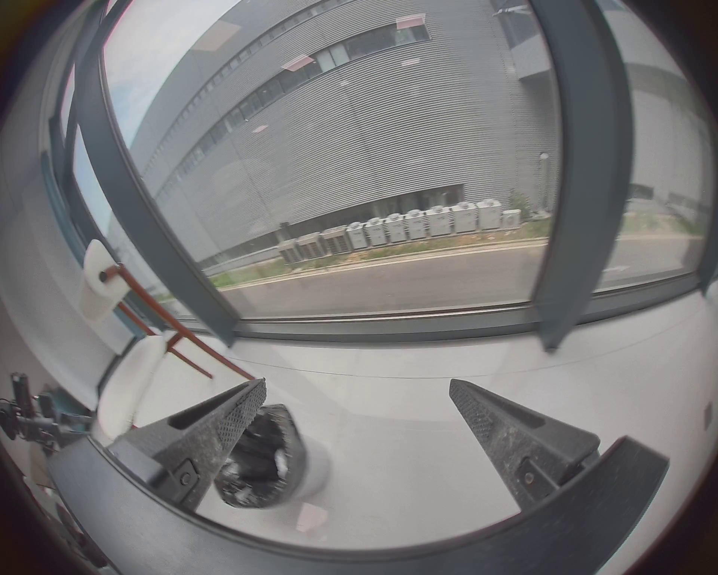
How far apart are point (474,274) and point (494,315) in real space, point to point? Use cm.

That's roughly 17.9 centimetres.

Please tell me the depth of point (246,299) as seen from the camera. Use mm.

I'd estimate 898 millimetres.

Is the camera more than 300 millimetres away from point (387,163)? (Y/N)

Y.

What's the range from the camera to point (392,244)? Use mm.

It's about 525 millimetres away.

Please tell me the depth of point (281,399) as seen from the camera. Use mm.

Its depth is about 656 millimetres.

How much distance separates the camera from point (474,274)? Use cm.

About 53.3 centimetres from the camera.

